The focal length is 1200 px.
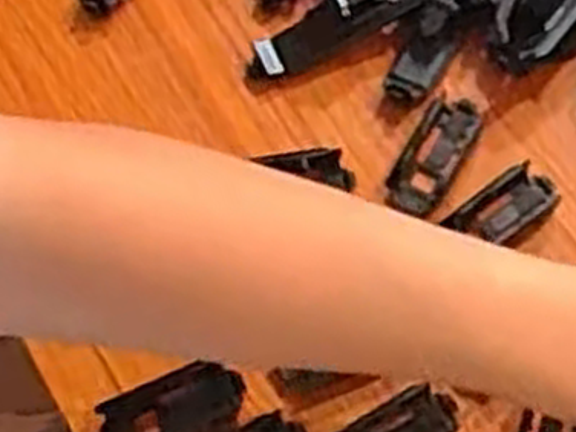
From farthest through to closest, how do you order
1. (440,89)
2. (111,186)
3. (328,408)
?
1. (440,89)
2. (328,408)
3. (111,186)

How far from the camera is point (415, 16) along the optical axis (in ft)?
1.528

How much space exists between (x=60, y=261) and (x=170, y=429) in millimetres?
127

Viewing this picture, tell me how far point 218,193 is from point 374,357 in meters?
0.067

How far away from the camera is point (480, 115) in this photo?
45.7 cm

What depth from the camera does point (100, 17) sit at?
0.489 metres

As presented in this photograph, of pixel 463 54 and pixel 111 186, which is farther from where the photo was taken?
pixel 463 54

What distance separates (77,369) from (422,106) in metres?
0.160

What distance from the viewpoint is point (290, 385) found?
0.425 metres

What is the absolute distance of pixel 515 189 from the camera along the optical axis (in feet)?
1.439

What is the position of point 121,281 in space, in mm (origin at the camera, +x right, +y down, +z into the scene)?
(-43, 17, 315)

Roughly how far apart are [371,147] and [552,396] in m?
0.148

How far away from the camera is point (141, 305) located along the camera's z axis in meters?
0.323

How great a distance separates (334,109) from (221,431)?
132 millimetres

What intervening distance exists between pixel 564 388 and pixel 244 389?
12.6 cm

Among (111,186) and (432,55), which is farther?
(432,55)

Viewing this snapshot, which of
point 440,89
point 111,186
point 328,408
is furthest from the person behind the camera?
point 440,89

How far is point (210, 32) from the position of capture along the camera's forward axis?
482 millimetres

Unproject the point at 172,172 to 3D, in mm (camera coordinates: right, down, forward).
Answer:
(-30, -11, 316)

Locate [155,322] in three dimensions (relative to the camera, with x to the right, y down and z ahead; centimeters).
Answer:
(-3.6, 2.9, 32.9)

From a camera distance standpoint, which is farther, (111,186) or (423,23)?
(423,23)

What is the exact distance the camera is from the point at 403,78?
462 millimetres

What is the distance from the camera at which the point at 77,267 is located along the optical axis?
0.311m
